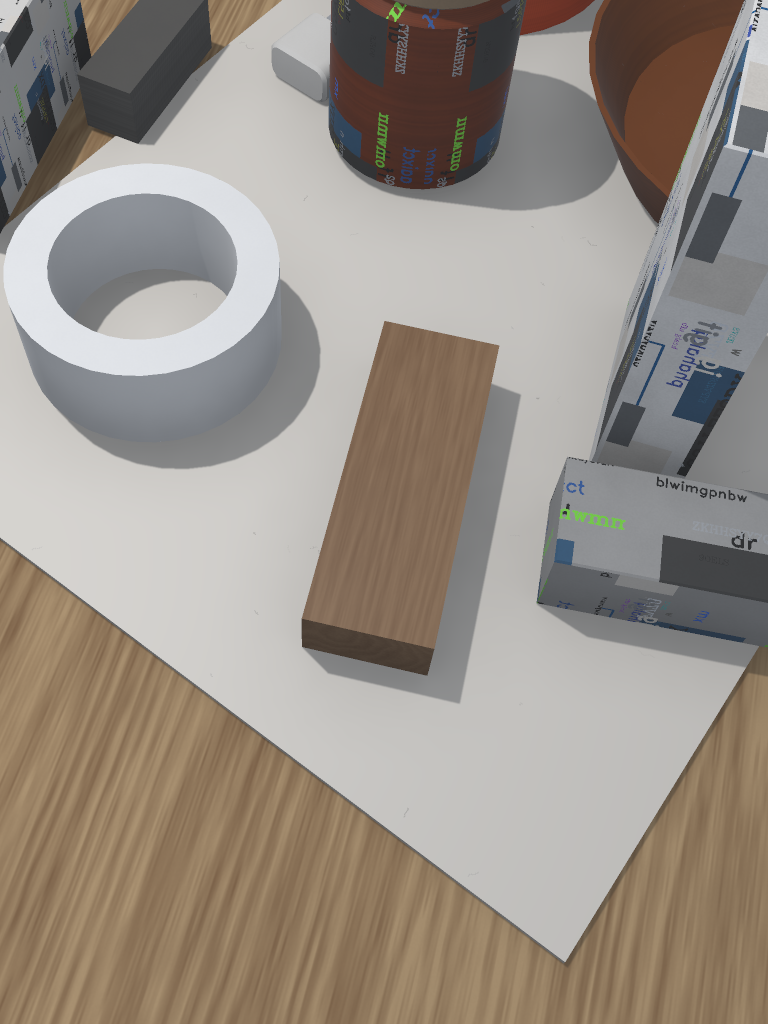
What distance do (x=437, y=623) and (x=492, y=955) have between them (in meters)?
0.116

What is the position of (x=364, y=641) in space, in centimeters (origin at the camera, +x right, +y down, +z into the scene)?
(-0.7, 4.8, 42.9)

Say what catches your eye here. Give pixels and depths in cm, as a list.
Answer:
- block (400, 500): 45.0 cm

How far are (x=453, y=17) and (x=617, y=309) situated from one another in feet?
0.484

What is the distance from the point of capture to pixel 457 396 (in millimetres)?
474

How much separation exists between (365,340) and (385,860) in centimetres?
22.6

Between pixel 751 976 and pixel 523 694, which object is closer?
pixel 751 976

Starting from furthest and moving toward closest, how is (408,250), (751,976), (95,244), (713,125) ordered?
(408,250) > (95,244) > (751,976) > (713,125)

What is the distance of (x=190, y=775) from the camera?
42.5 centimetres

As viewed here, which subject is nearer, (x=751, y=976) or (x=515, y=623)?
(x=751, y=976)

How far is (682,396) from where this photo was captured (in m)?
0.427

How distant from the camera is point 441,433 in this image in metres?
0.465

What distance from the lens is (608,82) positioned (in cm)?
56.9

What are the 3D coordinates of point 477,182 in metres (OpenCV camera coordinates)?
(0.046, -0.161, 0.569)

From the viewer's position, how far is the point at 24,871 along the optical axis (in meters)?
0.405

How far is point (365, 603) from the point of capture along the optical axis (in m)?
0.428

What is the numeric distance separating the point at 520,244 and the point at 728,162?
22.4cm

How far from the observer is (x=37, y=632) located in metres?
0.447
